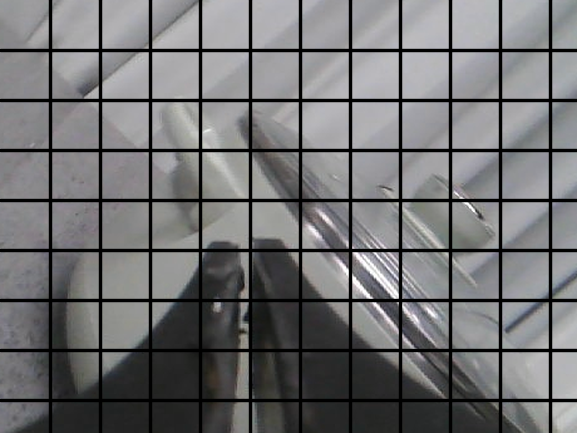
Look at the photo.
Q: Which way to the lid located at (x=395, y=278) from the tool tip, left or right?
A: right
